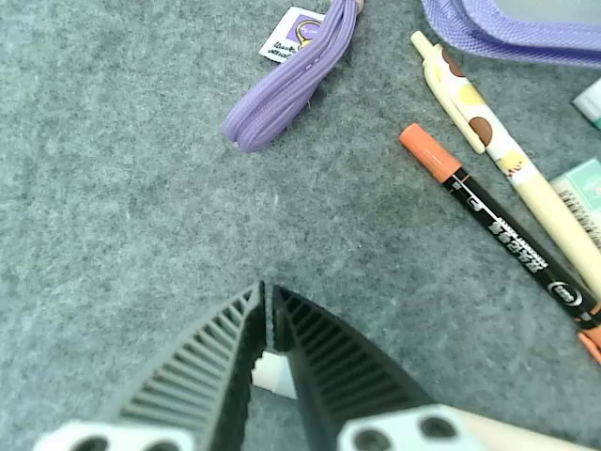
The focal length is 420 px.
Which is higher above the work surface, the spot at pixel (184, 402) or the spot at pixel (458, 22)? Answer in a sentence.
The spot at pixel (184, 402) is higher.

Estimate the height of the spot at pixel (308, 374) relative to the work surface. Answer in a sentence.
Its height is 2.4 inches.

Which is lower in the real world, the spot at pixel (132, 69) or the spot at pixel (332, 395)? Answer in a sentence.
It's the spot at pixel (132, 69).

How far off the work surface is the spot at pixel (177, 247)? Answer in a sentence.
It's 0.0 inches up.

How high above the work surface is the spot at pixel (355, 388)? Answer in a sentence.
It's 2.6 inches up.

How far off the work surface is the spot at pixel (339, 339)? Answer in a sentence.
Its height is 2.0 inches.

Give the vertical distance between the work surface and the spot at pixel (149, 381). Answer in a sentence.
Its height is 2.4 inches.

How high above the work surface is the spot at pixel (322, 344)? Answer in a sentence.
It's 2.0 inches up.

